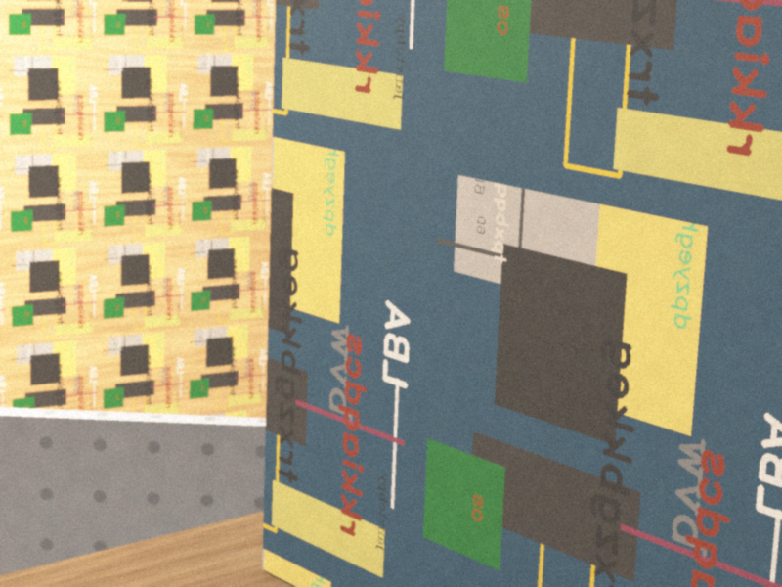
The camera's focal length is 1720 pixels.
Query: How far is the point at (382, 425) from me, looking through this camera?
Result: 1.5 feet
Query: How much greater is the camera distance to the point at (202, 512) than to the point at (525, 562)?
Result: 3.0 feet
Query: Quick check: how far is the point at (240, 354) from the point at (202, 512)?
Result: 5.7 feet
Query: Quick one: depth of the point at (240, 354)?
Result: 10.1 feet
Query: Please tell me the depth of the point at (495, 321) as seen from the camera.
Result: 1.3 feet
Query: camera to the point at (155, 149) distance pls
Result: 9.6 feet
